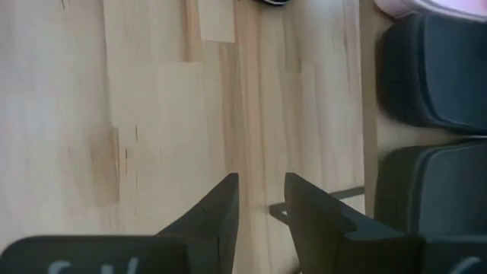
- Should the TCP slide left or right to align with the pink slide?
- right
- Looking down the gripper's axis, how far ahead of the tips is the pink slide? A rough figure will do.
- 10cm
- in gripper frame, up/down to the pink slide? A rough figure will do.
- 8cm up
